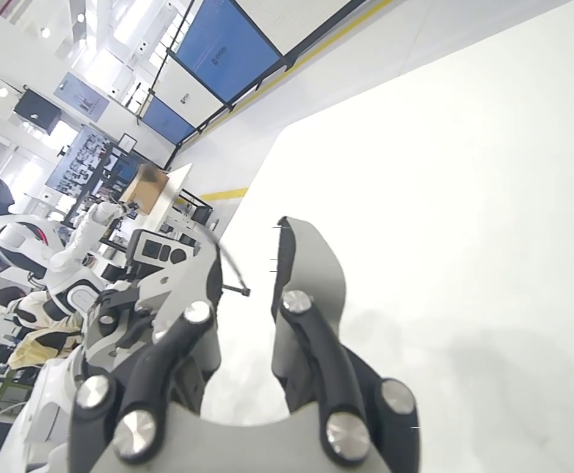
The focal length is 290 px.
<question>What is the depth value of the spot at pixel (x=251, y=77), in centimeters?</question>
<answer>Depth: 322.2 centimeters.</answer>
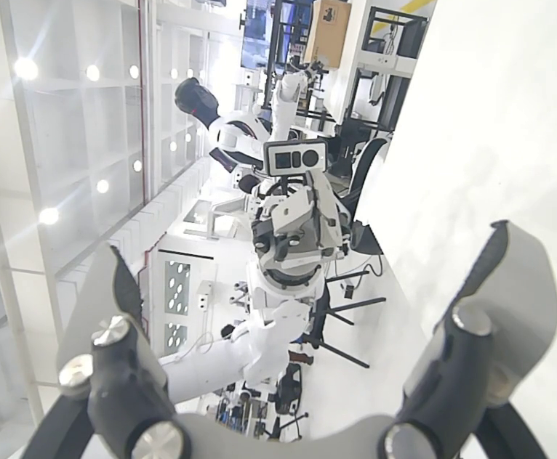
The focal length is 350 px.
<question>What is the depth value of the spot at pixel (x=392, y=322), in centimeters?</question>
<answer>Depth: 212.4 centimeters.</answer>
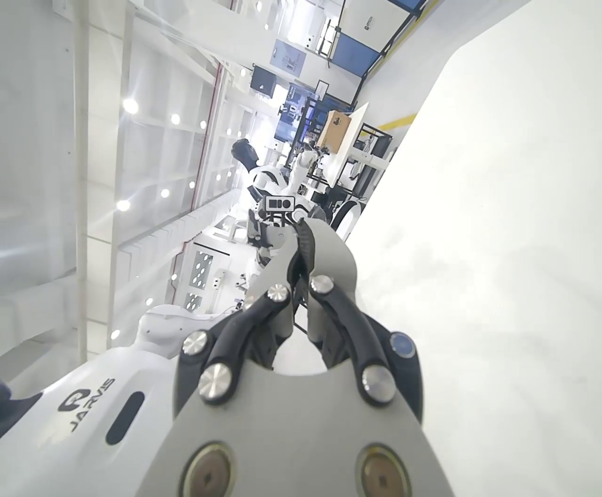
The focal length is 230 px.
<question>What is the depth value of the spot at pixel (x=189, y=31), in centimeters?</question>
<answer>Depth: 321.2 centimeters.</answer>
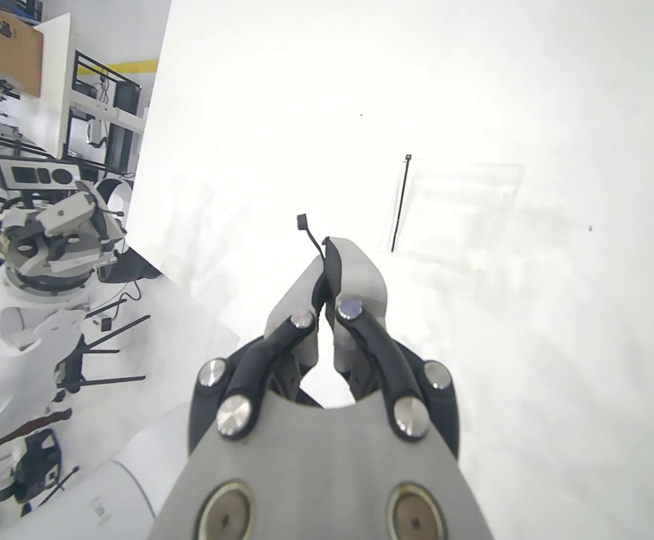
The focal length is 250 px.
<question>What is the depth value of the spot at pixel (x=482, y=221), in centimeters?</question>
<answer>Depth: 22.1 centimeters.</answer>
